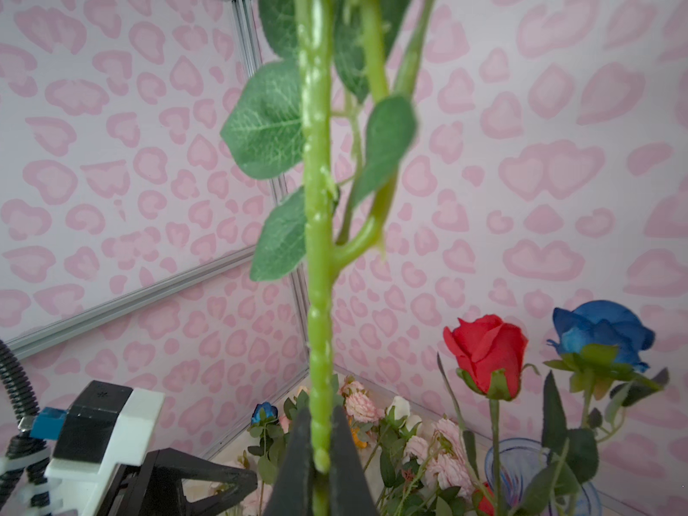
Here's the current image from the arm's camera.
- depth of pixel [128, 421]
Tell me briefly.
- It's about 152 millimeters away.
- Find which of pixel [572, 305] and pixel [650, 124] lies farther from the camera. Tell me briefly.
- Pixel [572, 305] is further away.
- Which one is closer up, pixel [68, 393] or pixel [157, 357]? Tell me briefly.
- Pixel [68, 393] is nearer the lens.
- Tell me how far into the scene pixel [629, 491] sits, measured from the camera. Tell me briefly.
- 505 millimeters from the camera.
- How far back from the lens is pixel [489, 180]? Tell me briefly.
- About 499 millimeters.
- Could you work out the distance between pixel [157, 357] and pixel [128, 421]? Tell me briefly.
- Approximately 575 millimeters.
